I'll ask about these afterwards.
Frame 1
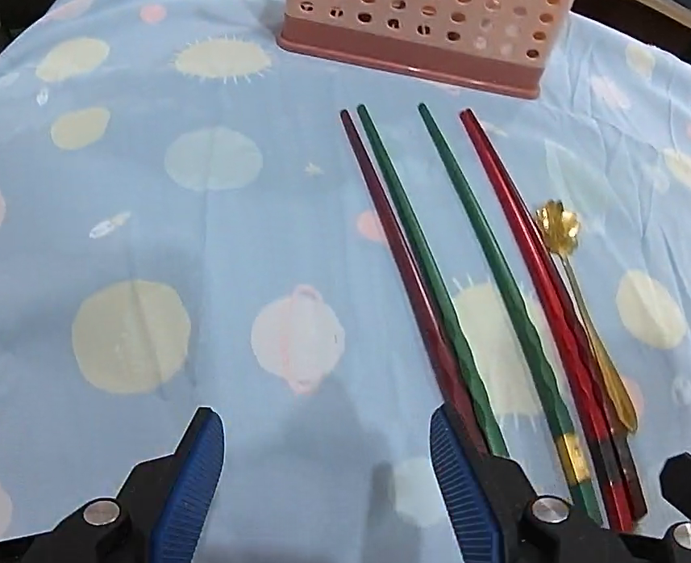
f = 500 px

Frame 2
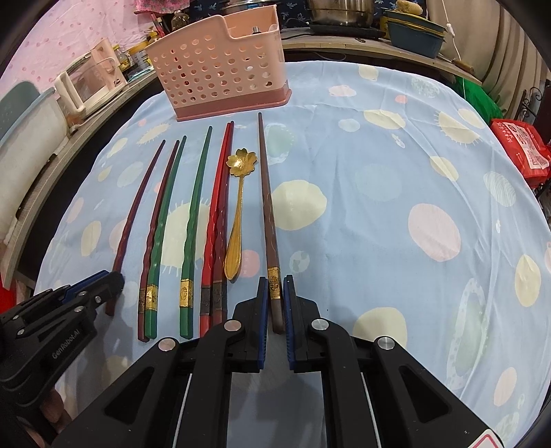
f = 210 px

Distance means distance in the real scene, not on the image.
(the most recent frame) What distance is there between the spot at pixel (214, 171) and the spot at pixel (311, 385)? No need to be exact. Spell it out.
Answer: Nineteen centimetres
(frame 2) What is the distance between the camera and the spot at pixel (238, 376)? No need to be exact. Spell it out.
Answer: Ten centimetres
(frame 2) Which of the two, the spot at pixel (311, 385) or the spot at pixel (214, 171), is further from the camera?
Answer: The spot at pixel (214, 171)
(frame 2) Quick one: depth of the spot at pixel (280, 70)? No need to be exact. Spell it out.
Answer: Twenty-two centimetres
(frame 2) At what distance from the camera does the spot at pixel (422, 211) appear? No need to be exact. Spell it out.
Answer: Thirteen centimetres
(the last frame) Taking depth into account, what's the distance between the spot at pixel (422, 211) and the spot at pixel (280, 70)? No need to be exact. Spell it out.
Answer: Twenty-three centimetres
